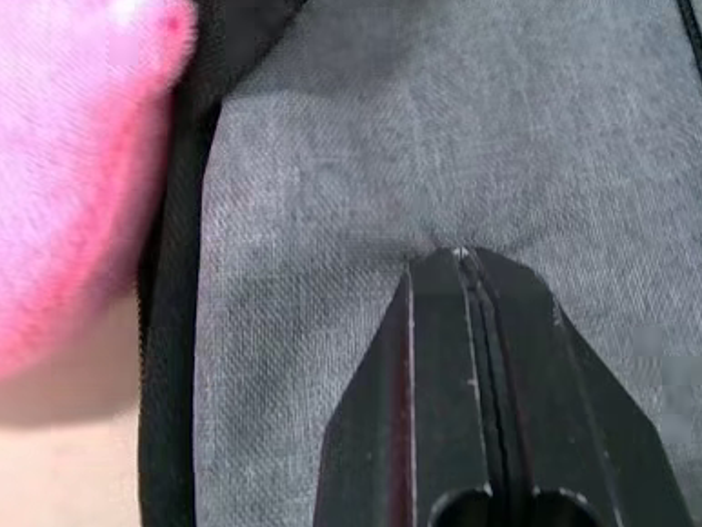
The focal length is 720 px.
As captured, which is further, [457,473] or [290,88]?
[290,88]

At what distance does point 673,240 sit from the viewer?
0.095 metres

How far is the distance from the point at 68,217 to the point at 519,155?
2.64 inches

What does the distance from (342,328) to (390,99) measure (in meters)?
0.036

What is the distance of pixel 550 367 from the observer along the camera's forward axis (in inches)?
2.77

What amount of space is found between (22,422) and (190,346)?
4.7cm

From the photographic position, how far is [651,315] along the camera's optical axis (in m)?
0.093

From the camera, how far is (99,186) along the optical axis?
0.358 ft

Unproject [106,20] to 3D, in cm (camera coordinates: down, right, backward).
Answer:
(-3.6, -3.6, -10.5)

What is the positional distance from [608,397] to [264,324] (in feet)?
0.157

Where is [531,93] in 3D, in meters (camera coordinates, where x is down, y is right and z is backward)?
(-0.026, 0.027, -0.105)

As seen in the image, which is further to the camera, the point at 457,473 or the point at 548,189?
the point at 548,189

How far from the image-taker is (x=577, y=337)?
2.95 inches

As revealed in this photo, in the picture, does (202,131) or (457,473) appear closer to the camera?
(457,473)

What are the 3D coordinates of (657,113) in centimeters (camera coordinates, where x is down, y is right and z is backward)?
(-2.2, 4.4, -9.9)

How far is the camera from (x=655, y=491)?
2.41 inches

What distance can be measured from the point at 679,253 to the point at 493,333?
36mm

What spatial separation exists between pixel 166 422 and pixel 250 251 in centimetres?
2.5

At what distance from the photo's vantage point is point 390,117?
10.7 centimetres

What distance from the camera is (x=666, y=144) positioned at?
0.098 meters

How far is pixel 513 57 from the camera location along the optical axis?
106 millimetres
